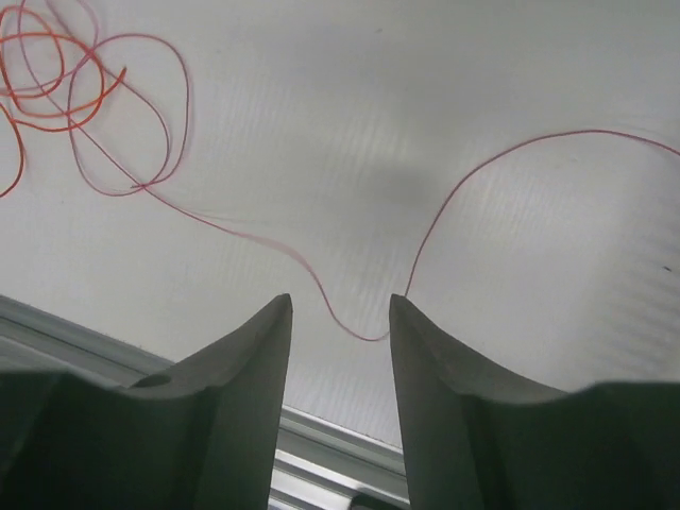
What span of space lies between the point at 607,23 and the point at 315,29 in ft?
0.512

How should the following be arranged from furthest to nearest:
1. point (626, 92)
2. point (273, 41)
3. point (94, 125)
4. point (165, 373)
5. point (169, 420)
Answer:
point (94, 125), point (273, 41), point (626, 92), point (165, 373), point (169, 420)

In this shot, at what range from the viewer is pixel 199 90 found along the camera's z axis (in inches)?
10.38

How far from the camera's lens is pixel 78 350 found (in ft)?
1.104

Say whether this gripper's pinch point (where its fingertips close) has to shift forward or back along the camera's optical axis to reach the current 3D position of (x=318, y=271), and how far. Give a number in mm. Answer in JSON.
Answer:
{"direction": "forward", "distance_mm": 127}

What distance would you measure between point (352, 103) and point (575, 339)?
198 mm

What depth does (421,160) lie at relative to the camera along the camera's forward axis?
0.809 ft

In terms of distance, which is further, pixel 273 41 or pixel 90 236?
pixel 90 236

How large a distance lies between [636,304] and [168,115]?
0.314 metres

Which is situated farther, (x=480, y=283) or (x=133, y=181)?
(x=133, y=181)

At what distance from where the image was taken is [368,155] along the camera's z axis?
0.827 ft

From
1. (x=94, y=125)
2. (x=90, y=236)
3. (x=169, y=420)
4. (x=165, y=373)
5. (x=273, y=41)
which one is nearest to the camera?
(x=169, y=420)

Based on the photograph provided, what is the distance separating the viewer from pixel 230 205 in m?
0.278

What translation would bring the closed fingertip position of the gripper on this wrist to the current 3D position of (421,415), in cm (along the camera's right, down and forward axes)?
(1.8, 1.5, -6.3)

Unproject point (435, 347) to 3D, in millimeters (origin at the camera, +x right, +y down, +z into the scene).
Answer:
(22, 20, 96)

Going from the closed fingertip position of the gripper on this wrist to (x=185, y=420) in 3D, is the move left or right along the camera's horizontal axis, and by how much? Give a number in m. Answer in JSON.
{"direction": "left", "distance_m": 0.017}

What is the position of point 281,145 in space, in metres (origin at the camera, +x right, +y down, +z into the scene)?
(-0.038, -0.073, 0.261)

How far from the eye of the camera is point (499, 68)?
22.7 cm

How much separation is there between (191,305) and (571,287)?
10.01 inches

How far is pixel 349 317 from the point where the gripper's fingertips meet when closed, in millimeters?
133

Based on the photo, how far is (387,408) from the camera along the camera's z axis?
0.957 ft

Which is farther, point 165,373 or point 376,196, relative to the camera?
point 376,196

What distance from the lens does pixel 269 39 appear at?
248mm

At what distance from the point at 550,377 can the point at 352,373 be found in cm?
12.9

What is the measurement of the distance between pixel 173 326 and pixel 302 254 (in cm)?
11.9

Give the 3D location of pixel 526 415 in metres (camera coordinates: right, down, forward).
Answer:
(0.019, 0.016, 0.043)

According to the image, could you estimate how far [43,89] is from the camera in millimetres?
285
